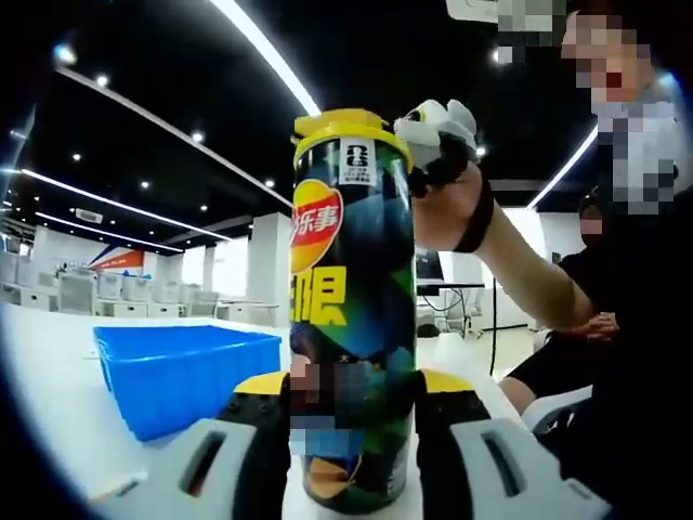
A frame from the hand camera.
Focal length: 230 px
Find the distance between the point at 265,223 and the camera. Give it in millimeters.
Close to 4568 mm.

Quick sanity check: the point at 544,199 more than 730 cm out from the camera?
No

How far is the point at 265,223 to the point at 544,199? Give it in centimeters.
About 617.6 cm apart.

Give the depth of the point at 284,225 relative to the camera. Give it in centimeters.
Its depth is about 463.3 cm.

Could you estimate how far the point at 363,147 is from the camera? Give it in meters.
The depth is 0.097 m.

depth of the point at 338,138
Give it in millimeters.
I'd say 96 mm.

